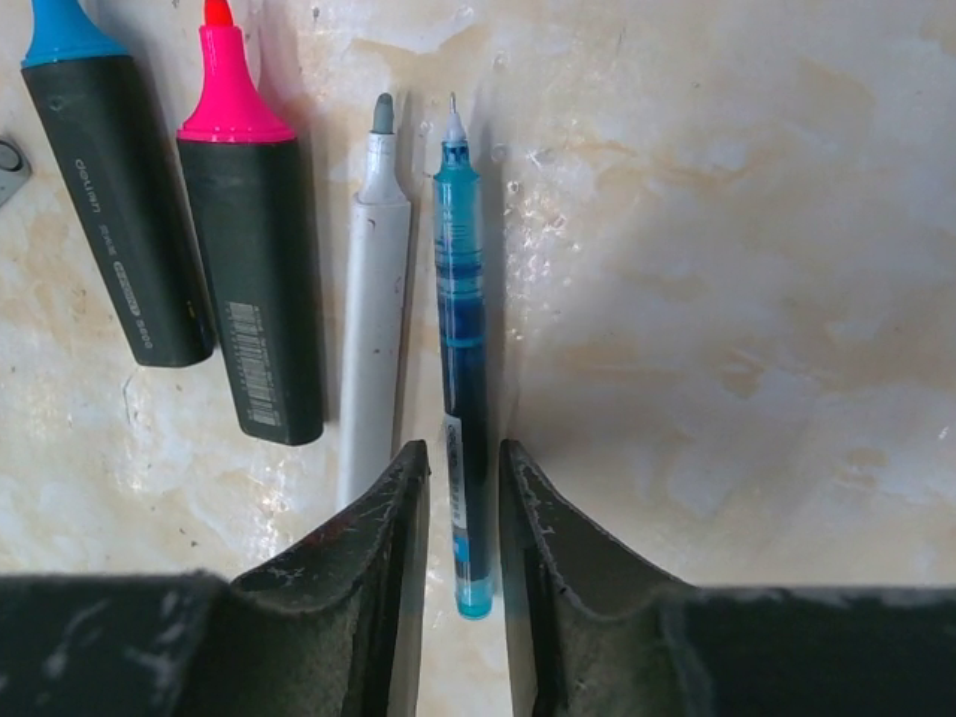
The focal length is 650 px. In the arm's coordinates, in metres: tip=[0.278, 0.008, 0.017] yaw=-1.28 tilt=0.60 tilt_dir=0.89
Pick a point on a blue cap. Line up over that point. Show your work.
Blue cap: at (70, 38)
Going straight down, the gripper lands at: (465, 452)
Error right in the picture ≈ -0.088 m
Error up in the picture ≈ 0.088 m
Picture right, in the arm's axes = (cos(yaw), sin(yaw)) = (cos(-1.28), sin(-1.28)) = (0.287, -0.958)
Picture up, in the arm's axes = (-sin(yaw), cos(yaw)) = (0.958, 0.287)
Move = error right × picture right + error up × picture up = -0.088 × (0.287, -0.958) + 0.088 × (0.958, 0.287) = (0.059, 0.110) m
New position = tip + move = (0.278, 0.008) + (0.059, 0.110) = (0.337, 0.118) m
Distance to move = √(0.059² + 0.110²) = 0.125 m
Lined up before moving (within 0.02 m)? 0.125 ≥ 0.02, so no
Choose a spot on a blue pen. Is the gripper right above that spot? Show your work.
Blue pen: at (457, 202)
Going straight down, the gripper lands at: (465, 452)
Error right in the picture ≈ 0.000 m
Error up in the picture ≈ 0.057 m
Picture right, in the arm's axes = (cos(yaw), sin(yaw)) = (cos(-1.28), sin(-1.28)) = (0.287, -0.958)
Picture up, in the arm's axes = (-sin(yaw), cos(yaw)) = (0.958, 0.287)
Move = error right × picture right + error up × picture up = 0.000 × (0.287, -0.958) + 0.057 × (0.958, 0.287) = (0.055, 0.016) m
New position = tip + move = (0.278, 0.008) + (0.055, 0.016) = (0.333, 0.024) m
Distance to move = √(0.055² + 0.016²) = 0.057 m
Lined up (within 0.02 m)? 0.057 ≥ 0.02, so no
